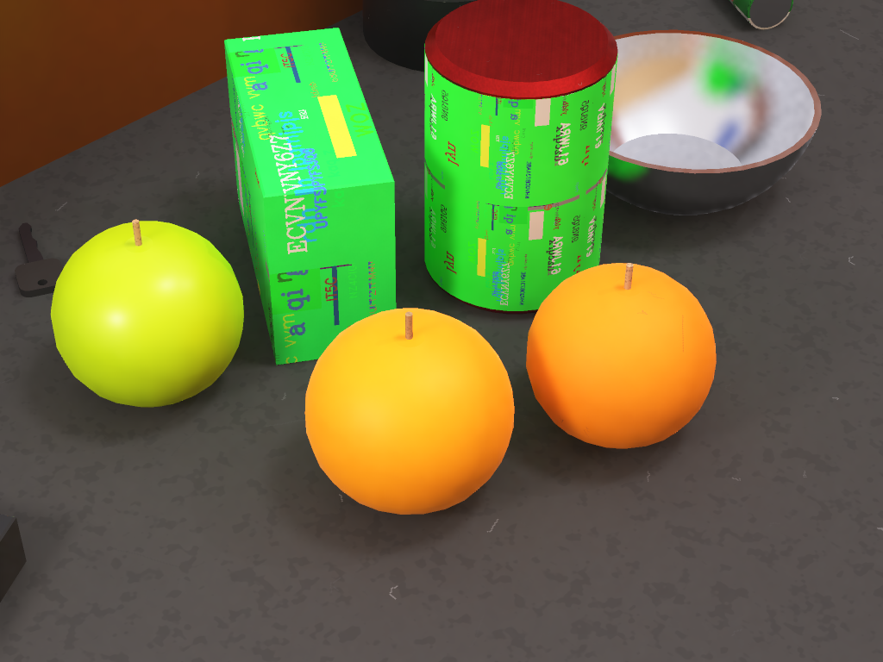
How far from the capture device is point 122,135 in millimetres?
766

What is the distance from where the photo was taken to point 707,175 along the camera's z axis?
0.67 meters

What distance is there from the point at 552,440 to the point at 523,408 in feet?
0.07

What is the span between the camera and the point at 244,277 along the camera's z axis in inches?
26.93

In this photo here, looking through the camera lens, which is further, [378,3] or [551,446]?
[378,3]

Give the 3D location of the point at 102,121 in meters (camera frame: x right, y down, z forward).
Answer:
(-0.159, -0.098, 0.760)

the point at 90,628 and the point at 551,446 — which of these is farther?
the point at 551,446

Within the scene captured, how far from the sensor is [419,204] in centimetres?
72.5

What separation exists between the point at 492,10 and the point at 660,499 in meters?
0.20

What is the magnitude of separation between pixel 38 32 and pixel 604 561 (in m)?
0.35

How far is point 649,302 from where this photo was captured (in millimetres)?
573

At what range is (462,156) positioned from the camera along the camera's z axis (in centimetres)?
62.1

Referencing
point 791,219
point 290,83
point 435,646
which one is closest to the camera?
point 435,646

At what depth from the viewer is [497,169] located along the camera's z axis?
24.29 inches

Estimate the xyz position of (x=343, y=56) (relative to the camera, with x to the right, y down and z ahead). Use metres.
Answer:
(-0.040, -0.112, 0.664)

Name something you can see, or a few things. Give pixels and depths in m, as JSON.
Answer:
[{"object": "key", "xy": [36, 268], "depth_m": 0.682}, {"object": "box", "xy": [310, 188], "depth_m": 0.592}]

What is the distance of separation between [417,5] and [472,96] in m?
0.20

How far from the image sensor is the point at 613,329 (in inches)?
22.30
